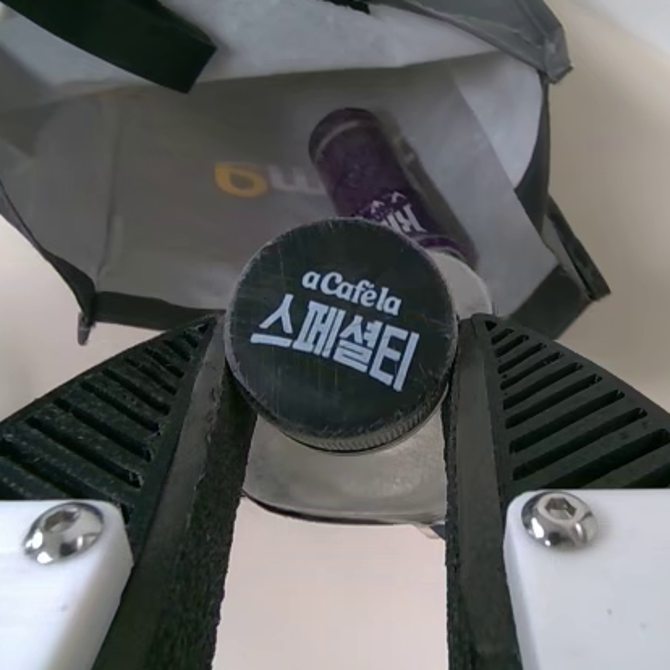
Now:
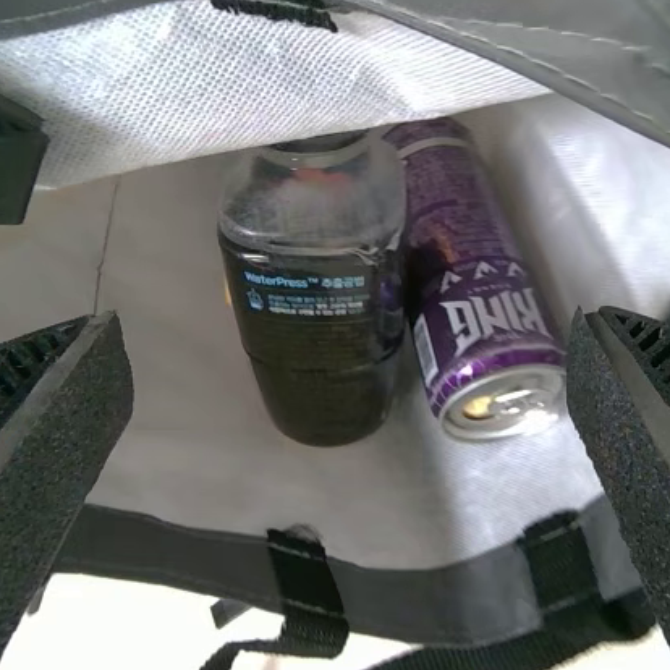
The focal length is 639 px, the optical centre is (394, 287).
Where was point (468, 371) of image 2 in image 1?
hidden
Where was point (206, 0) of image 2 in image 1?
out of view
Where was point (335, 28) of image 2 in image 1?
[369, 12]
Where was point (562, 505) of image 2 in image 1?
hidden
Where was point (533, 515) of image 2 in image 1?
hidden
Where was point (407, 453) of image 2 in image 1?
hidden
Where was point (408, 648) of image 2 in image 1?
hidden
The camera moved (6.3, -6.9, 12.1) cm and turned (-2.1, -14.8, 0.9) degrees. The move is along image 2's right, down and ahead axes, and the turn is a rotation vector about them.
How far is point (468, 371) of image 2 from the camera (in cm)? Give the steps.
In image 1: hidden, so can't triangulate
Depth ~ 22.4 cm
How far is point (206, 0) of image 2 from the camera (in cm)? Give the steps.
In image 1: out of view, so can't triangulate
Depth ~ 12.3 cm
